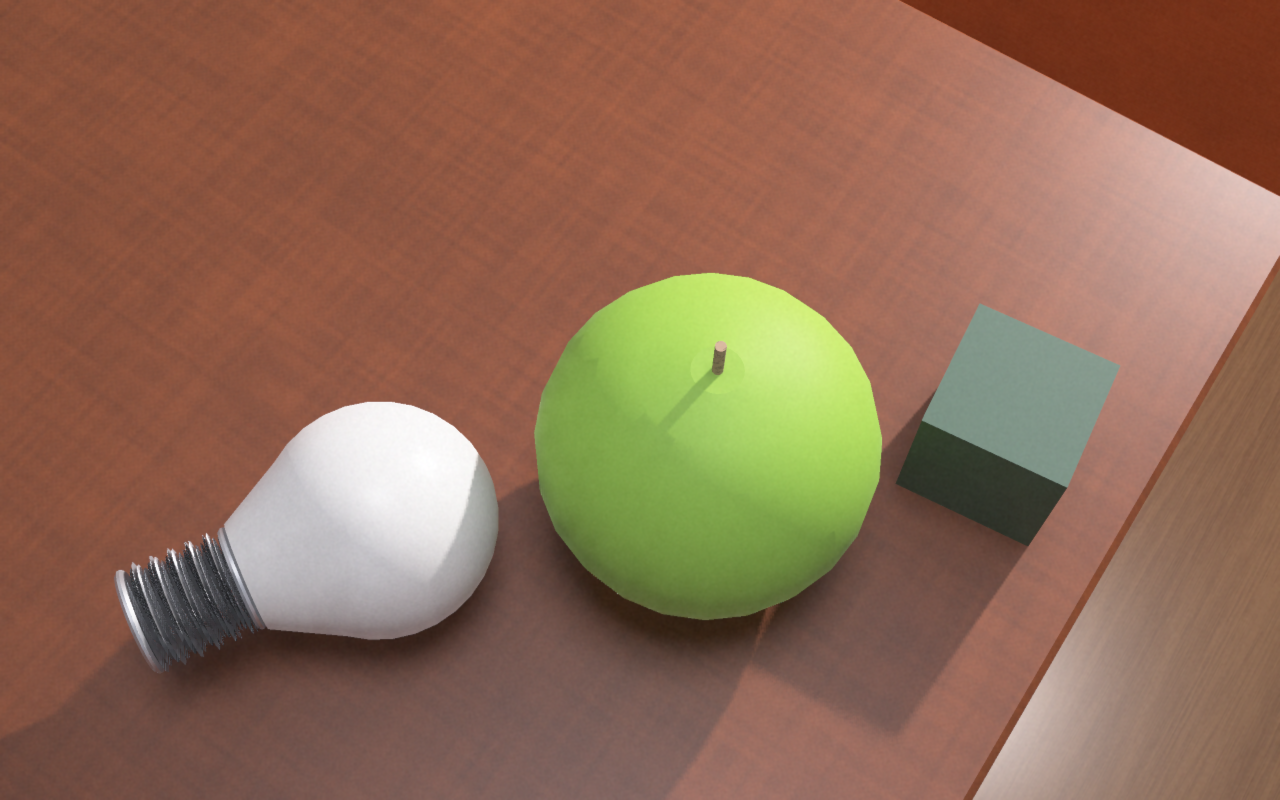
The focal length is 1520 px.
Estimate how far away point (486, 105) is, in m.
0.44
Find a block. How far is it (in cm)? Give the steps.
Position in the image: (1007, 425)
Opposite edges: (966, 516), (1047, 334)
Apparent size = sqrt((1047 - 966)**2 + (516 - 334)**2) = 199 px
Physical size ~ 5.0 cm
Distance from the camera = focal length * physical size / apparent size = 1520 * 5.0 / 199 = 38.2 cm
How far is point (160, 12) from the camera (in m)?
0.46
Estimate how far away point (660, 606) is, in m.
0.34
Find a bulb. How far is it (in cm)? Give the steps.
Position in the image: (330, 540)
Opposite edges: (116, 573), (495, 497)
Apparent size = sqrt((495 - 116)**2 + (573 - 497)**2) = 387 px
Physical size ~ 8.6 cm
Distance from the camera = focal length * physical size / apparent size = 1520 * 8.6 / 387 = 33.8 cm
